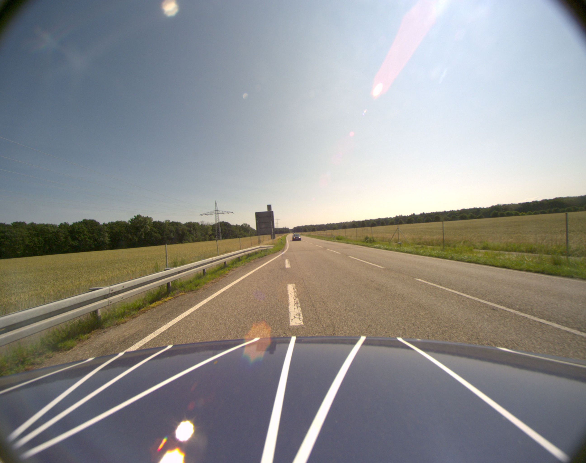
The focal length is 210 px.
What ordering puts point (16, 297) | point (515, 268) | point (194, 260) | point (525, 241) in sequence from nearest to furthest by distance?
point (515, 268), point (16, 297), point (525, 241), point (194, 260)

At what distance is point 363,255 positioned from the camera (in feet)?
50.6

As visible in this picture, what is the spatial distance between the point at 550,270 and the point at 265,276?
427 inches

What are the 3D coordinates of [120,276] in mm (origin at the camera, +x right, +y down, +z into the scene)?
(-10520, 2596, 12497)

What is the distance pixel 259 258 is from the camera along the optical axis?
13.6 meters

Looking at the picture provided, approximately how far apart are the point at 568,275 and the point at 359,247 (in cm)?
1490

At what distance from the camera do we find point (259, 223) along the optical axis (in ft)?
97.0

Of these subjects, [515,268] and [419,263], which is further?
[419,263]

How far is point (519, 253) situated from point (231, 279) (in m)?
16.8

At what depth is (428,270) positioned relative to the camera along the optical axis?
29.3ft

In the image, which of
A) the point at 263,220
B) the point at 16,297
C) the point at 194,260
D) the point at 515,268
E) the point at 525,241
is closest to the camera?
the point at 515,268

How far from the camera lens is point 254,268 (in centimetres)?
1000

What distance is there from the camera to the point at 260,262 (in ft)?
40.3

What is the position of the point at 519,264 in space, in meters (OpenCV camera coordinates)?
(9.66, 1.31, 8.81)

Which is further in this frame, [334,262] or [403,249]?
[403,249]

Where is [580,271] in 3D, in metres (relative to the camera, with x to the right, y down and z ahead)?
(9.81, 1.28, 7.05)

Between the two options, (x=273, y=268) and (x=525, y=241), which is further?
(x=525, y=241)

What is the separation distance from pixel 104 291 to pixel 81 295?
1247 millimetres

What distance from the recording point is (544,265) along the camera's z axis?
26.7 ft

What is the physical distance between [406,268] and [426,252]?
6.20 m

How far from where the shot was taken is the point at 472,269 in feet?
29.0

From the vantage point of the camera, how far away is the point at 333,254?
17.3 meters

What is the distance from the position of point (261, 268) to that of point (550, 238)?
2183 centimetres
